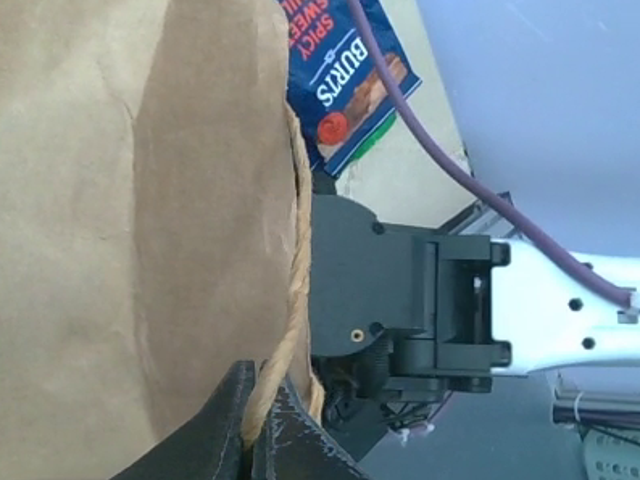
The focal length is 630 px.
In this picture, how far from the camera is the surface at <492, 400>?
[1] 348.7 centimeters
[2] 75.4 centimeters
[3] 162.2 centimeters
2
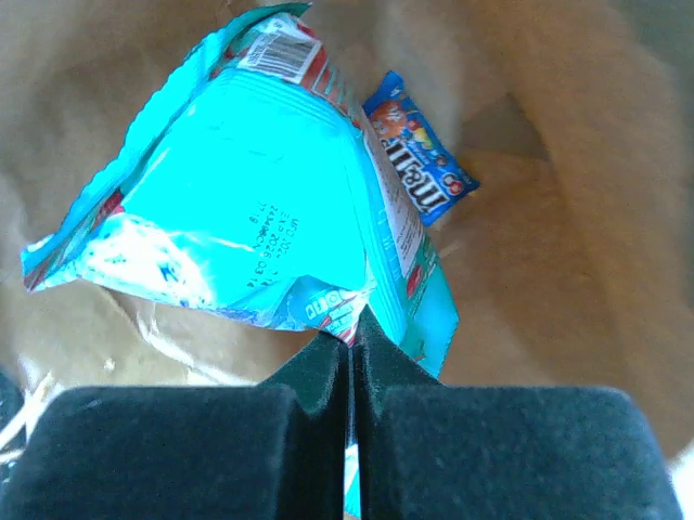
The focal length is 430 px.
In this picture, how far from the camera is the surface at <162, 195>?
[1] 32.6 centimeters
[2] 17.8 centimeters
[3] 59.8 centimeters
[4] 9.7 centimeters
4
